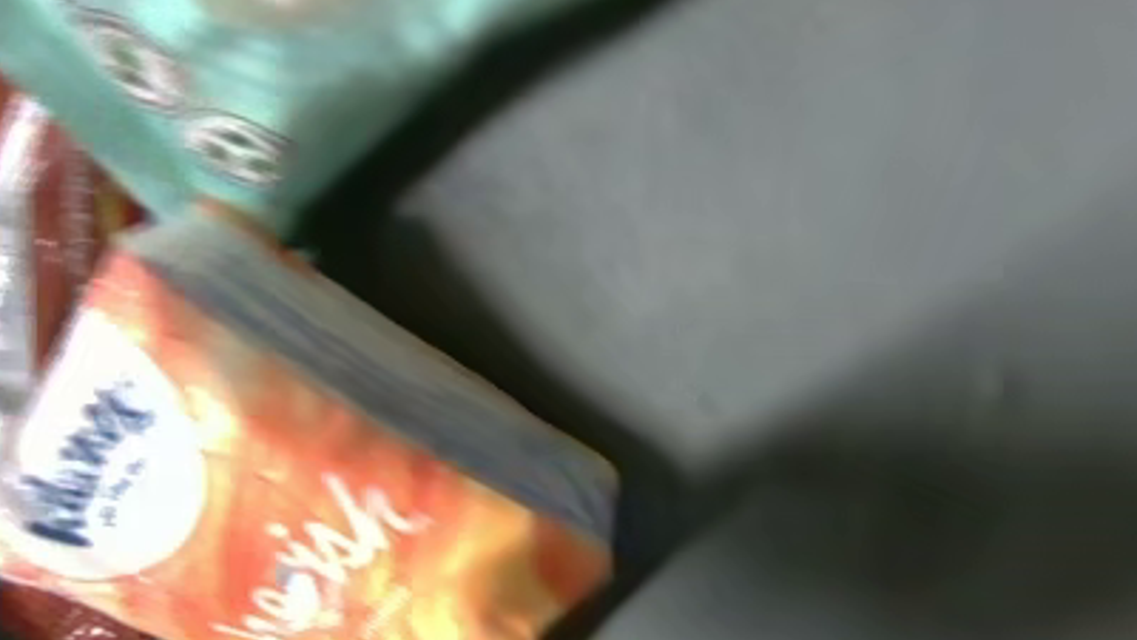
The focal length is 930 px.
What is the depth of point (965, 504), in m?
0.137
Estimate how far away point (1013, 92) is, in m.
0.121
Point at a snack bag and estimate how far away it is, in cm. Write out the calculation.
Pixel: (277, 487)
Opposite edges: (53, 365), (539, 632)
Apparent span = √((539 − 53)² + (632 − 365)²) = 555 px
Real span ≈ 7.1 cm
Depth = focal length × real span ÷ apparent span = 930 × 7.1 ÷ 555 = 11.9 cm
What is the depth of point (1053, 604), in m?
0.138
